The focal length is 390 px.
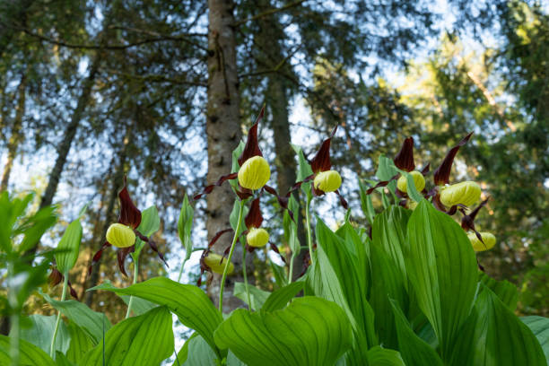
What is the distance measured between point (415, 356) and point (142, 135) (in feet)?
15.3

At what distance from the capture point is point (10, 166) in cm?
751

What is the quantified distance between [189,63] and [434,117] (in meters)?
4.66

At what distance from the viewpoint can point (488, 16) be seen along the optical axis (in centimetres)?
513

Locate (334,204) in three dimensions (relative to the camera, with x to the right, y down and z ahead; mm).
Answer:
(833, 307, 5441)

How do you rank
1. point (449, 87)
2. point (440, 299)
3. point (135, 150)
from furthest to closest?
point (449, 87) → point (135, 150) → point (440, 299)

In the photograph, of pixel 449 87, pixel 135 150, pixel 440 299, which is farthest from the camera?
pixel 449 87

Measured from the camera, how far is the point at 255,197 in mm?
1272

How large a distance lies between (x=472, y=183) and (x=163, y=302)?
0.84 metres

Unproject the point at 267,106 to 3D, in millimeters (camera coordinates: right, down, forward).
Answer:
(-87, -991, 5031)

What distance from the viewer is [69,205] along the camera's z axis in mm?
5699

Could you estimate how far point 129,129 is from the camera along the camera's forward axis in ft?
16.9

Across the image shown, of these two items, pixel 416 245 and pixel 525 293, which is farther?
pixel 525 293

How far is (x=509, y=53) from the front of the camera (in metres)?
5.59

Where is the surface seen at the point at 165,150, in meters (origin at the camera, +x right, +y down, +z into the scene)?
(-1.34, -0.40, 4.80)

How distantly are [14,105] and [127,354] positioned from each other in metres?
6.28

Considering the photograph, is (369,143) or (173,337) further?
(369,143)

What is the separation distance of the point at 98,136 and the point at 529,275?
20.3 ft

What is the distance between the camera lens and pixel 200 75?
461cm

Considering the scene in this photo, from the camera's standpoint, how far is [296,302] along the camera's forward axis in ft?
2.12

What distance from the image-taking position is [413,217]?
85cm

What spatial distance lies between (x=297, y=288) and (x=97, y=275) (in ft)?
17.6

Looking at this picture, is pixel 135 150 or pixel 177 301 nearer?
pixel 177 301
